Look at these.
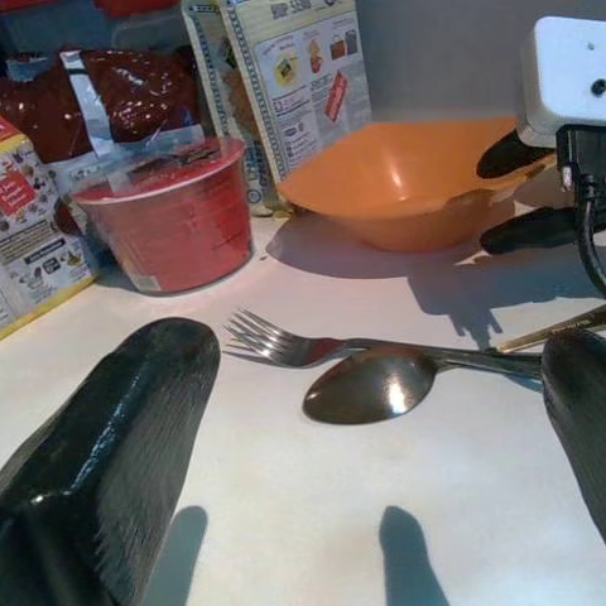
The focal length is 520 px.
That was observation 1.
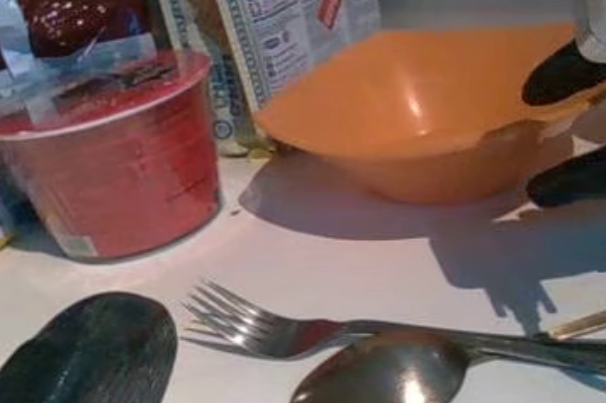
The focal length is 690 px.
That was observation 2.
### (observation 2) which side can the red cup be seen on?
left

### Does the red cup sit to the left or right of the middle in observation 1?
left

